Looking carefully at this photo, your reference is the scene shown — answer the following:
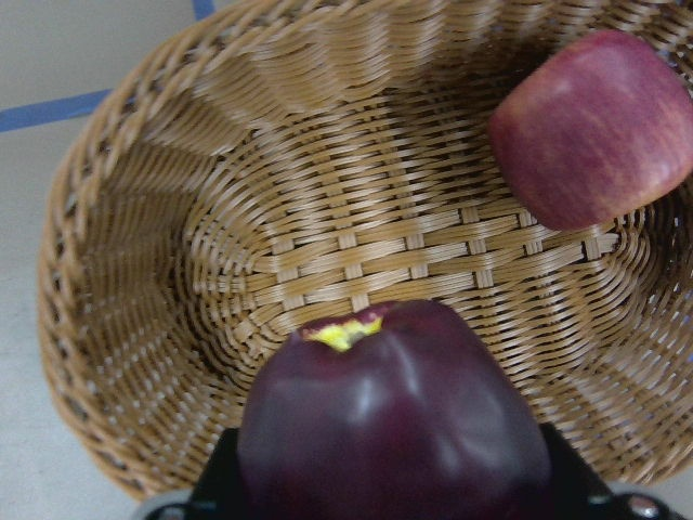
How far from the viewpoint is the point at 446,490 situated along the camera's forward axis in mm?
129

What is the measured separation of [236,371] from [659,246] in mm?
219

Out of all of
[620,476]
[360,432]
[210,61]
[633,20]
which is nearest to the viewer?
[360,432]

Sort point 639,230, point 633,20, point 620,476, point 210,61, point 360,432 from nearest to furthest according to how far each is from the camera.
point 360,432, point 210,61, point 633,20, point 620,476, point 639,230

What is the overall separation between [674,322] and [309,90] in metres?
0.206

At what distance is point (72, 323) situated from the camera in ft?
0.632

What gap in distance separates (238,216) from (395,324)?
0.115m

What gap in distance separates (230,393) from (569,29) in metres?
0.219

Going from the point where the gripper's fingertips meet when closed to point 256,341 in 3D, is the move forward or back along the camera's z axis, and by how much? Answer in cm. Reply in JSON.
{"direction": "forward", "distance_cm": 8.0}

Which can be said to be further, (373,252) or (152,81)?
(373,252)

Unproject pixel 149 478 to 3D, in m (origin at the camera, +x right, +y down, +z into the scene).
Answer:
(-0.080, 0.087, 0.201)

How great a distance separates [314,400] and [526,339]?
155 millimetres

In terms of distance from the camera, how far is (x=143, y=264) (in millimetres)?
219

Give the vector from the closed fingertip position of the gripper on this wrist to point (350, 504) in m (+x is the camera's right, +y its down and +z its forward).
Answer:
(-0.011, 0.005, -0.031)

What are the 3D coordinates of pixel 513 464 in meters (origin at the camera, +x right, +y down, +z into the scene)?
(0.043, 0.053, 0.130)

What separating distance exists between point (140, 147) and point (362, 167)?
9.5cm

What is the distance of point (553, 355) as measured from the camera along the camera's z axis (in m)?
0.254

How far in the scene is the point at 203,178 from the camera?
0.734ft

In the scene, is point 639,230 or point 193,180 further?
point 639,230

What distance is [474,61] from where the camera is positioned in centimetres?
22.1

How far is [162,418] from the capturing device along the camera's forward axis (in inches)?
8.76

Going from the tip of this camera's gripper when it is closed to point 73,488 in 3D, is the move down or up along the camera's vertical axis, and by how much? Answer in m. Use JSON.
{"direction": "down", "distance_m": 0.053}

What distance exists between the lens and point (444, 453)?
0.419 feet

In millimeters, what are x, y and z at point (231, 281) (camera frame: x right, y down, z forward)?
(-55, 10, 235)

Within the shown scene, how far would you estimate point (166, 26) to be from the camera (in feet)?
0.721

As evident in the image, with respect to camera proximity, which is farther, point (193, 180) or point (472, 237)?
point (472, 237)

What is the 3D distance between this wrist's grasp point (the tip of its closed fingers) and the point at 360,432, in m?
0.036
